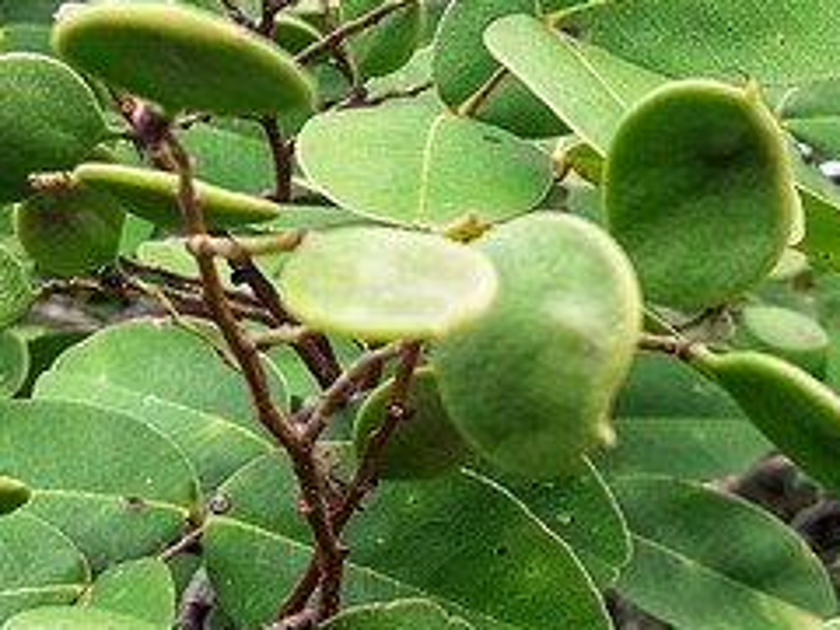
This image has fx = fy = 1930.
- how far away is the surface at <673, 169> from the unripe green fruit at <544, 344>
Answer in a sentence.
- A string stretched from the unripe green fruit at <544, 344> to the surface at <673, 169> would measure 46mm.
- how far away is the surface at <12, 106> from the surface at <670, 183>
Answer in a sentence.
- A string stretched from the surface at <670, 183> to the surface at <12, 106> would measure 108mm.
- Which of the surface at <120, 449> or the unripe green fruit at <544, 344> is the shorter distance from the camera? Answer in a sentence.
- Of the surface at <120, 449> and the unripe green fruit at <544, 344>, the one in front from the camera's view is the unripe green fruit at <544, 344>.
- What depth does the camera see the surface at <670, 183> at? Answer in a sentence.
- The range from the camera to the surface at <670, 183> is 270mm.
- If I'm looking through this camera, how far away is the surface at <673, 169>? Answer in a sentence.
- From the lens, the surface at <673, 169> is about 269mm away.
